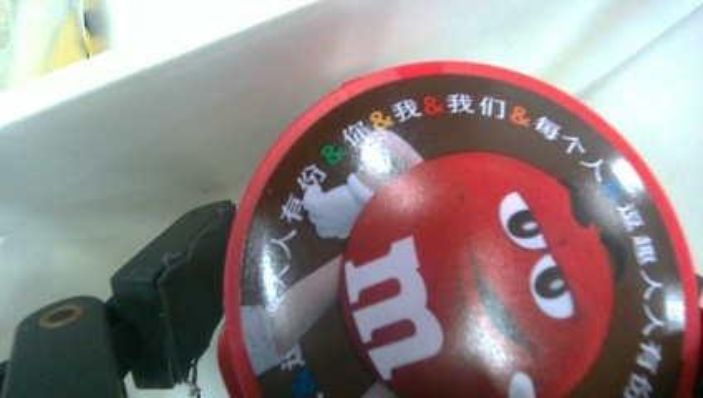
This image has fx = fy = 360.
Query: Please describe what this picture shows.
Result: A round, red-rimmed container, whose brown lid bears a red cartoon candy character and Chinese text, lies against a whitish background beside a black gripper finger.
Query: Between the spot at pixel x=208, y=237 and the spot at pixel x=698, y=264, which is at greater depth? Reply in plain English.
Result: The spot at pixel x=698, y=264 sits farther back.
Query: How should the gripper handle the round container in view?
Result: Grasp it gently by its outer rim and keep it level, so that the lid is not dislodged.
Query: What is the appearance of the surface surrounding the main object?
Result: A plain, whitish surface.
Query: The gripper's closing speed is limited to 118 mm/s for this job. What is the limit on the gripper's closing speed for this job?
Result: 118 mm/s.
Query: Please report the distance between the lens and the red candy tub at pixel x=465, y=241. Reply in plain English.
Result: Roughly 0.044m from the viewpoint.
